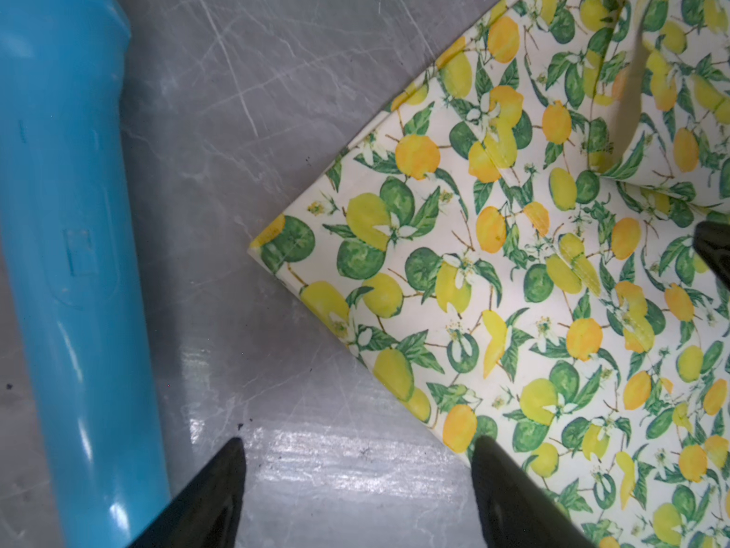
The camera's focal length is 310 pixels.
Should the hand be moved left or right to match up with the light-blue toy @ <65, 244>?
left

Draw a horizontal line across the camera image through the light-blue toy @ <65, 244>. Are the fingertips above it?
no

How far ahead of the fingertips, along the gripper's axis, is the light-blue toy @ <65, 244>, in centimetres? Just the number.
2.8

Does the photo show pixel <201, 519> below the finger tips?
yes

